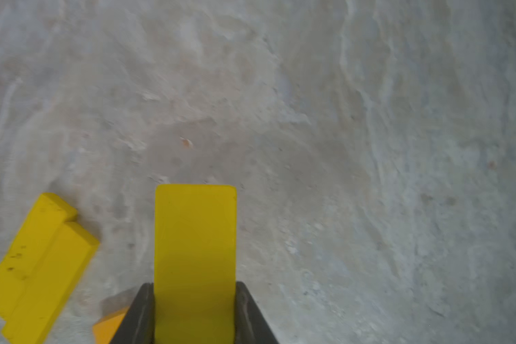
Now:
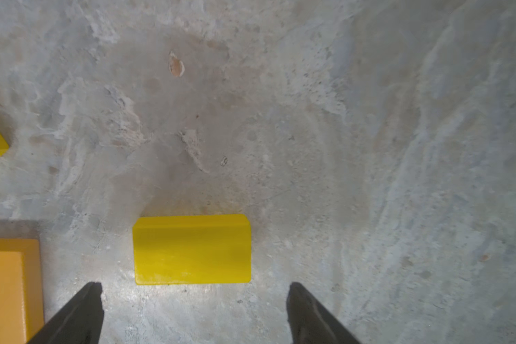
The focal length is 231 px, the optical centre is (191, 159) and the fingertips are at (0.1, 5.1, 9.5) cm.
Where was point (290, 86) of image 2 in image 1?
[261, 119]
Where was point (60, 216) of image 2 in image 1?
[144, 278]
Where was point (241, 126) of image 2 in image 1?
[242, 159]
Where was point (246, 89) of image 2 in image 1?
[234, 135]
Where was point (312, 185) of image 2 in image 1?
[312, 174]
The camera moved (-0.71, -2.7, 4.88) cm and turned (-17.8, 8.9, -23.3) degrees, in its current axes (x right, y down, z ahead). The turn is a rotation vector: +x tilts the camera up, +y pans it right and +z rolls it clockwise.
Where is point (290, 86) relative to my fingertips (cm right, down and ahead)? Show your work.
Match in image 1: (261, 119)
Lens distortion: small
Without the rotation = (261, 119) rotated by (17.8, -8.9, 23.3) degrees = (254, 70)
Shift in x = 254 - 290 = -36 px
Pixels from centre = 254 - 191 = 63 px
Depth = (focal length * move right - pixels from centre * move ahead) / shift = (231 * (-0.71) - 63 * 4.88) / (-36) = (-164.01 - 307.44) / (-36) = -471.45 / (-36) = 13.1 cm
Right of the camera ≈ 5.6 cm
Down from the camera ≈ -3.9 cm
From the fingertips = (right, down, depth) - fingertips = (5.6, -3.9, 13.1) - (0.1, 5.1, 9.5) = (5.5, -9.0, 3.6) cm
Between the fingers? no
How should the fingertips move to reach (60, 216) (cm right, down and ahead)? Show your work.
Match in image 1: (144, 278)
Lens distortion: small, but non-square pixels can throw off triangulation
Estimated depth ≈ 13.3 cm
Right of the camera ≈ -7.6 cm
Down from the camera ≈ 3.0 cm
From the fingertips = (right, down, depth) - fingertips = (-7.6, 3.0, 13.3) - (0.1, 5.1, 9.5) = (-7.7, -2.1, 3.8) cm
Between the fingers? no
